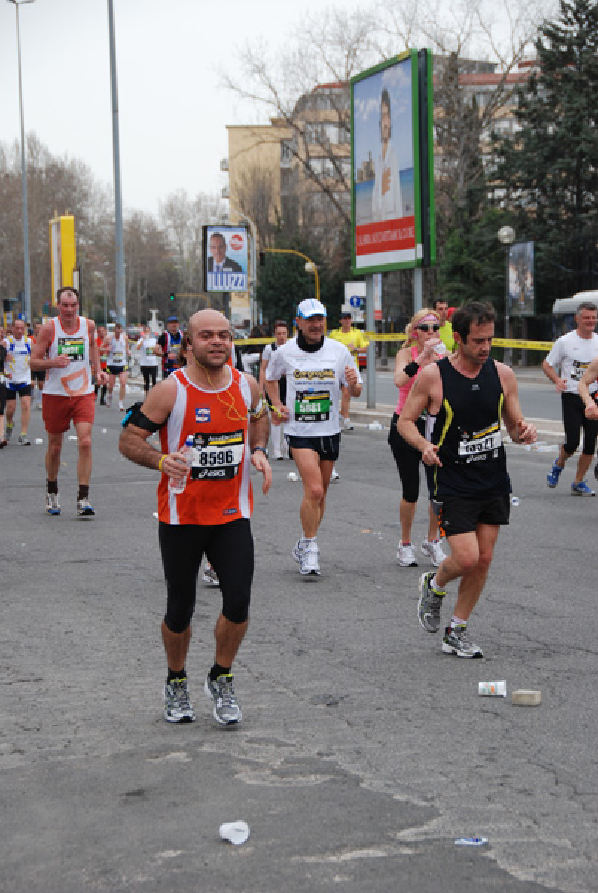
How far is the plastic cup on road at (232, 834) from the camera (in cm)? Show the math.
Endpoints: (218, 832), (250, 832)
Physical span ≈ 10.1 cm
Span in the image = 250 − 218 = 32 px
Focal length ≈ 1240 px
Distance = focal length × physical span / span in the image = 1240 × 10.1 / 32 = 391.4 cm
